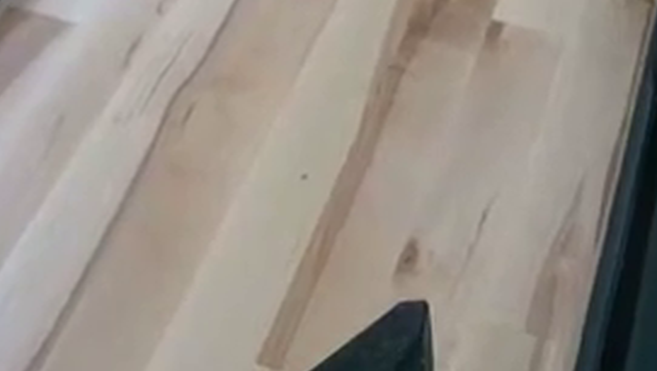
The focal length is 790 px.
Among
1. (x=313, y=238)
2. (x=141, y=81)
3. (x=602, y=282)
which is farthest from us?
(x=141, y=81)

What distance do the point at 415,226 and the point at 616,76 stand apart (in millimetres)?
143

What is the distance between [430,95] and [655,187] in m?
0.13

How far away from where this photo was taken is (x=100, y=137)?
0.43m

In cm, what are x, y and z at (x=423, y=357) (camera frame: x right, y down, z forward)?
(1.1, 2.0, 9.1)

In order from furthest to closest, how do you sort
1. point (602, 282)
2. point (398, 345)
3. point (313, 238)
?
1. point (313, 238)
2. point (602, 282)
3. point (398, 345)

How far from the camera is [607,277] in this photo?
0.34 m

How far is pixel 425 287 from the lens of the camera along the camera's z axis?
0.36 m

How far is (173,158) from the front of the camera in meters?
0.42

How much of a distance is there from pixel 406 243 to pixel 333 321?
0.165ft

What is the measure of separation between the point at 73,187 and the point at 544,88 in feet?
0.80

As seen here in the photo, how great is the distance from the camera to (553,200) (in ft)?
1.24

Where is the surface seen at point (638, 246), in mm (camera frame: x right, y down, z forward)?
(147, 29, 353)

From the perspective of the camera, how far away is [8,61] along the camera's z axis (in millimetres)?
471

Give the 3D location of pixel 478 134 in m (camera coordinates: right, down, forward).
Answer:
(0.079, -0.027, 0.404)

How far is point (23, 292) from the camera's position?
394mm

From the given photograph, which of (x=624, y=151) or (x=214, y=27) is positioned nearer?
(x=624, y=151)

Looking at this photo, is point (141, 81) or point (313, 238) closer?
point (313, 238)

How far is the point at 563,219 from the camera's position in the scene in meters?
0.37

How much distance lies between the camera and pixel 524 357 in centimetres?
33.9

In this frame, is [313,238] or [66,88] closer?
[313,238]

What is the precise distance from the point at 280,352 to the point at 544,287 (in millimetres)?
123

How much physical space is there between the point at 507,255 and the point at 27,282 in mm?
223
